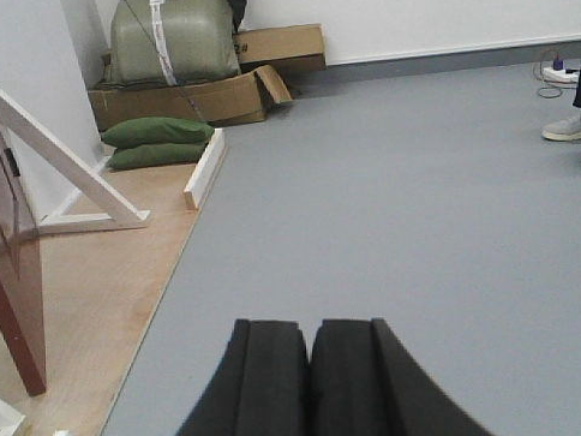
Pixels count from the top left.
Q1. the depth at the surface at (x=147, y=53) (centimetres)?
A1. I'd estimate 286.9 cm.

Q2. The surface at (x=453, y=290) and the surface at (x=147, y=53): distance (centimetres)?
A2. About 195.5 cm, straight-line.

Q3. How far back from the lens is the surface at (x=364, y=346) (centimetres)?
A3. Close to 12.8 cm.

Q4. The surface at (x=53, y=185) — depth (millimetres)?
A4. I'd estimate 2298 mm.

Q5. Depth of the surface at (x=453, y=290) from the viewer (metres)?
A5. The camera is 1.615 m from the surface at (x=453, y=290).

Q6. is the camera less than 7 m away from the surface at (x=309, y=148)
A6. Yes.

